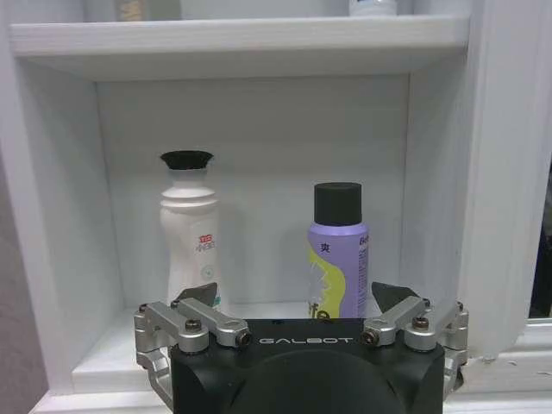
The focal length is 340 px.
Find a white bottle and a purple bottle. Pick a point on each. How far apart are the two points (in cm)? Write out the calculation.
White bottle: at (188, 204), depth ≈ 23.5 cm
Purple bottle: at (338, 233), depth ≈ 23.9 cm
Difference in the image plane ≈ 10.6 cm
Depth difference = 23.9 - 23.5 = 0.4 cm
Total distance = sqrt(difference in the image plane^2 + depth difference^2) = sqrt(10.6^2 + 0.4^2) = 10.6 cm
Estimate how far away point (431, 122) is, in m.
0.251
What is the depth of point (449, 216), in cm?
22.5
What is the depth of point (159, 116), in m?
0.289
